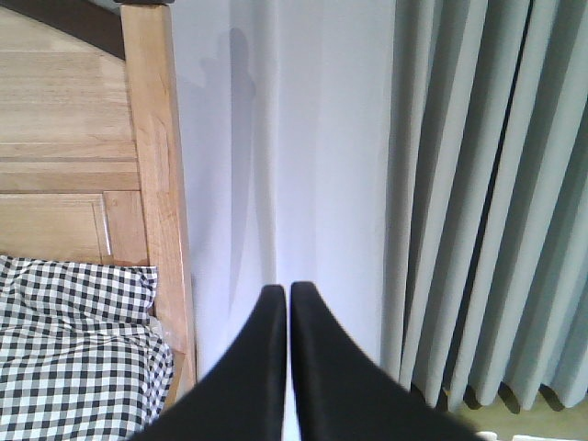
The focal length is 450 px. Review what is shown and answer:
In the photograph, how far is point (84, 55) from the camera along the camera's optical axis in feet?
2.298

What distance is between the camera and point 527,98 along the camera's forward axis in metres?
0.927

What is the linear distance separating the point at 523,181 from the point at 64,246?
0.981 m

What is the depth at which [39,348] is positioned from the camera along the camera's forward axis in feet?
2.220

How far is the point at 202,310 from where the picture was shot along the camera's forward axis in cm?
94.7

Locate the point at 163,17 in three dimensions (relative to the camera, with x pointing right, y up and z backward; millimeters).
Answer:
(-179, 272, -680)

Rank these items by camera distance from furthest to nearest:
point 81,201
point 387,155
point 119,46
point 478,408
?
1. point 478,408
2. point 387,155
3. point 81,201
4. point 119,46

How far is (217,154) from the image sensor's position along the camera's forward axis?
0.896 m

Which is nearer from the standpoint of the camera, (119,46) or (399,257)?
(119,46)

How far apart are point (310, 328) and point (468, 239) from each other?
41.44 inches

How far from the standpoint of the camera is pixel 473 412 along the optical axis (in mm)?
1275

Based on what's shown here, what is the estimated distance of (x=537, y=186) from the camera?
3.357ft

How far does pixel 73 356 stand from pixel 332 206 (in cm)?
51.9

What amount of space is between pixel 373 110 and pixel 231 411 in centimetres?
82.9

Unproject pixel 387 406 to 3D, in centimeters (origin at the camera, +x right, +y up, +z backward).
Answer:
(1.5, -3.0, -6.6)

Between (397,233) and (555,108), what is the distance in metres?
0.417

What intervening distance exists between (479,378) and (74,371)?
1.056 m

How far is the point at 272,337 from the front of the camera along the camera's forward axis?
0.089m

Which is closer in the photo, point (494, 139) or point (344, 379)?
point (344, 379)

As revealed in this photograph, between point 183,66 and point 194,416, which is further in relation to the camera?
point 183,66

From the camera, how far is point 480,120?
97.5cm

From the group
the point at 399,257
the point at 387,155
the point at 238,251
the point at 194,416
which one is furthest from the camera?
the point at 399,257

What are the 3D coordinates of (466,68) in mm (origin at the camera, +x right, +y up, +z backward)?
(360, 262, -905)
